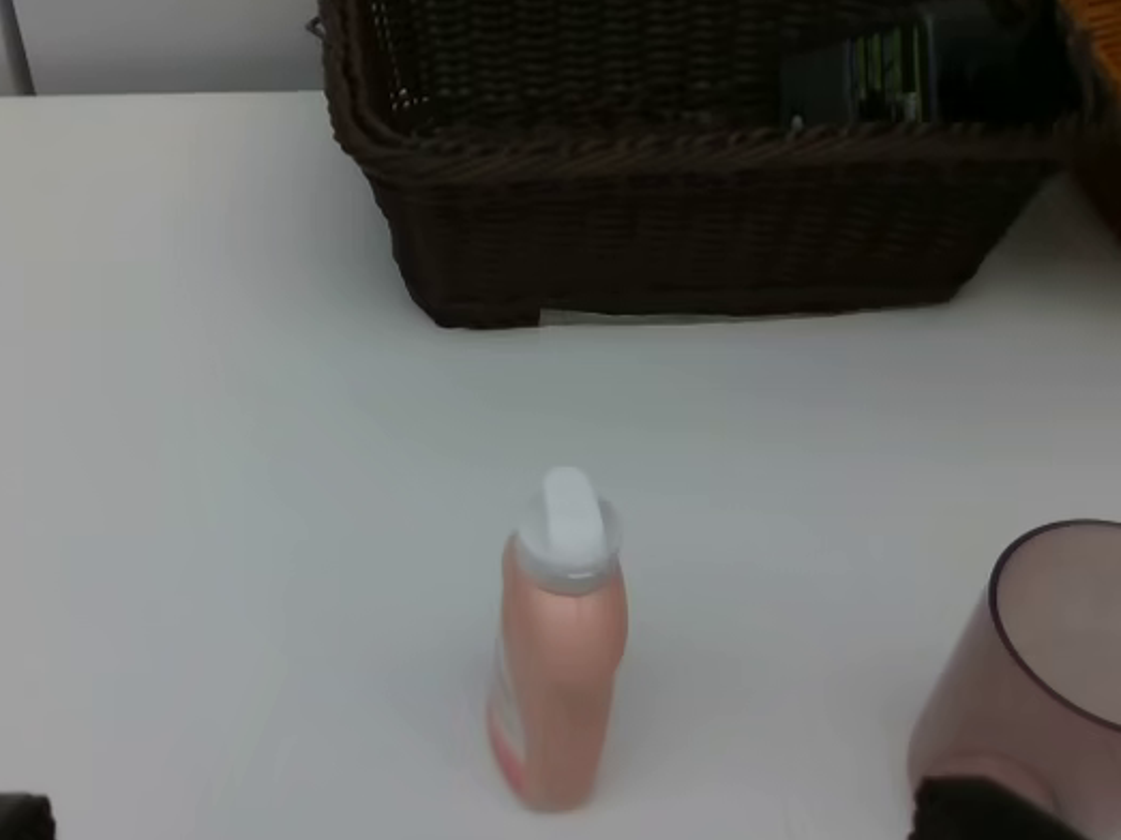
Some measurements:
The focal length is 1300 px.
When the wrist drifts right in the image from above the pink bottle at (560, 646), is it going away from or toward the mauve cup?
toward

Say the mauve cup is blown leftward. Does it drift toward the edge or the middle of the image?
the middle

